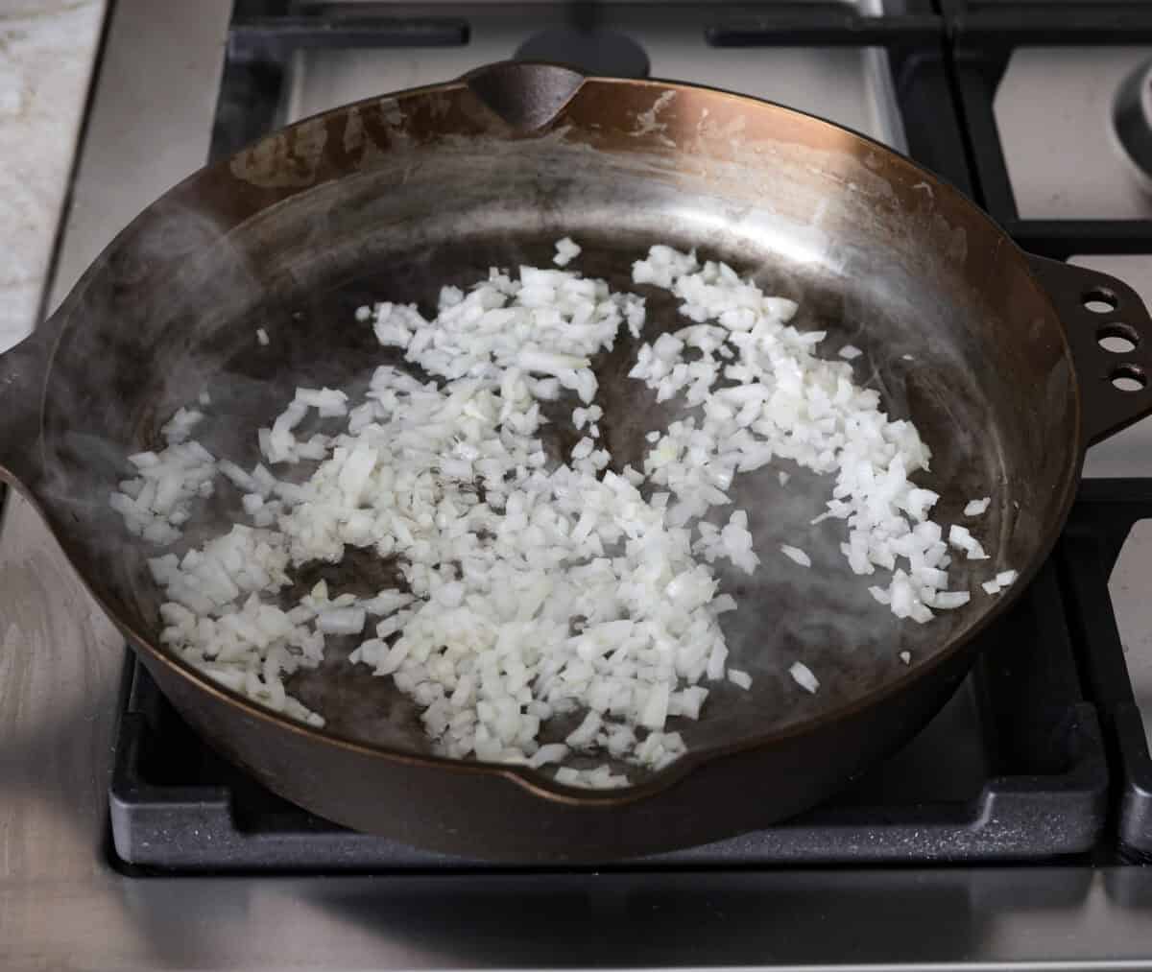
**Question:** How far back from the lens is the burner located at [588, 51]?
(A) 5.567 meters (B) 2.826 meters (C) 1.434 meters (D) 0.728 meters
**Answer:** D

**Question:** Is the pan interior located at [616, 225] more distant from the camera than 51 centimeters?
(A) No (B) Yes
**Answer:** B

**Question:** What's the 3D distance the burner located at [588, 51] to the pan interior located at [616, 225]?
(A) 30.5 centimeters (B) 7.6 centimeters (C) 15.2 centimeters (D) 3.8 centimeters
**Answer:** B

